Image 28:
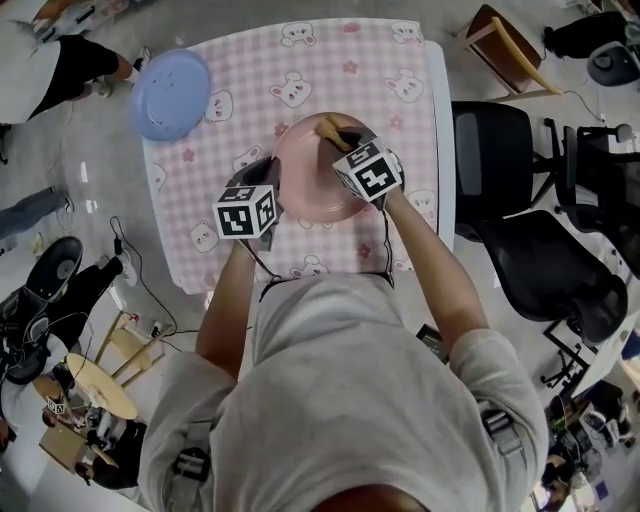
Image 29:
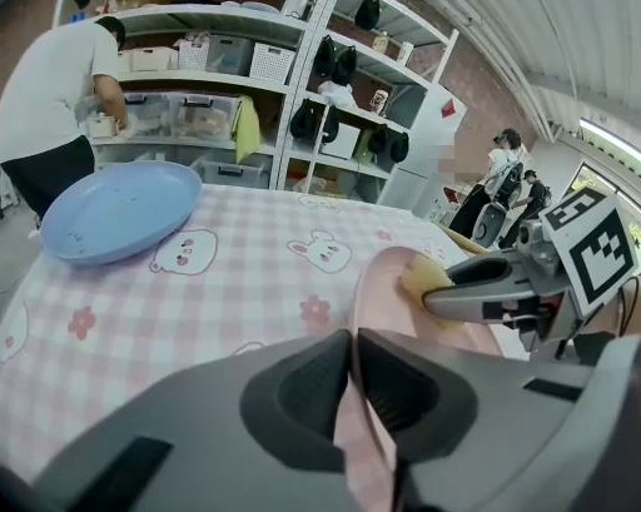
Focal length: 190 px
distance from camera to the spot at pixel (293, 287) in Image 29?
Estimated at 22.0 cm.
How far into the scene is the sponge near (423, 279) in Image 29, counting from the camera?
It's about 16.9 cm away.
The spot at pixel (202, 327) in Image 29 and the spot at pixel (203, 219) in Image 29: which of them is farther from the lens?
The spot at pixel (203, 219) in Image 29 lies farther out.
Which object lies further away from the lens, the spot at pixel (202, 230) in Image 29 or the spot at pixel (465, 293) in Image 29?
It would be the spot at pixel (202, 230) in Image 29.
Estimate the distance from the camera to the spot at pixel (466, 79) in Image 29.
129.0 cm or so.
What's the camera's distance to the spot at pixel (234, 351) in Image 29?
The spot at pixel (234, 351) in Image 29 sits about 15.5 cm away.
